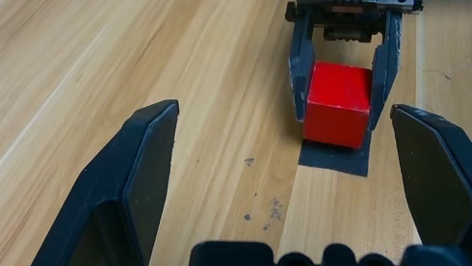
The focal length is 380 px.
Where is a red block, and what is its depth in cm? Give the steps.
Location: (340, 89)
Opposite edges: (331, 144), (345, 66)
Span in pixels = sqrt((345 - 331)**2 + (144 - 66)**2) = 79 px
Physical span ~ 5.4 cm
Distance from the camera = focal length * physical span / span in pixels = 380 * 5.4 / 79 = 26.0 cm
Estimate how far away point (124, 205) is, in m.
0.077
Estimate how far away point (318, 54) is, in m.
0.344
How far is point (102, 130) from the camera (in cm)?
30.4
